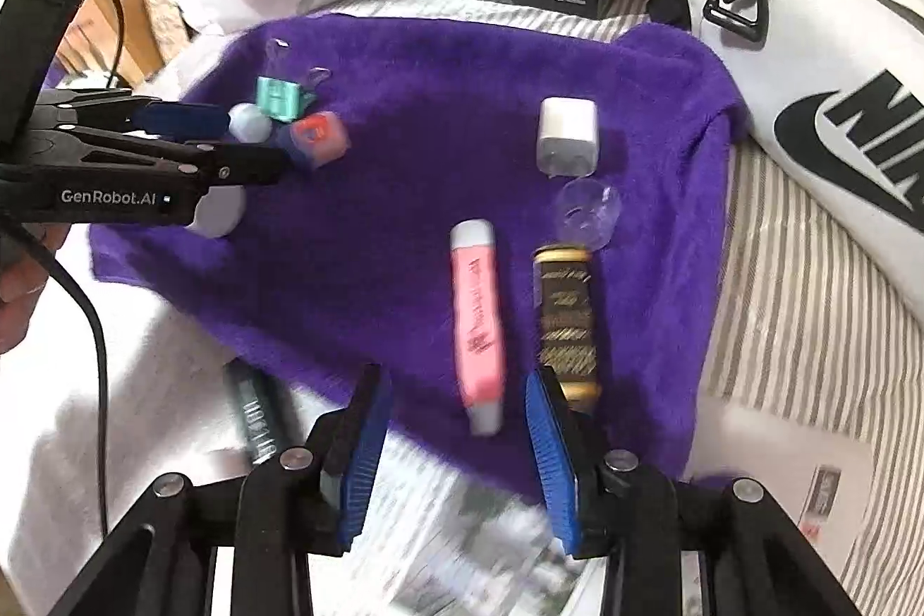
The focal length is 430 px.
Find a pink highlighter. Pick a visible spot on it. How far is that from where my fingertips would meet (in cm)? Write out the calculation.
Where the fingertips would meet: at (463, 386), depth ≈ 12.9 cm
Pink highlighter: at (479, 352), depth ≈ 15.8 cm
Forward = object depth - fingertip depth = 15.8 - 12.9 = 2.9 cm
Right of the fingertips ≈ 0.6 cm
Down from the fingertips ≈ -0.5 cm
Distance = √(forward² + right² + down²) = √(2.9² + 0.6² + (-0.5)²) = 3.0 cm
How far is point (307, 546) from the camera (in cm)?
6.2
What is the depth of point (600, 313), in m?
0.168
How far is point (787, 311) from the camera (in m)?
0.158
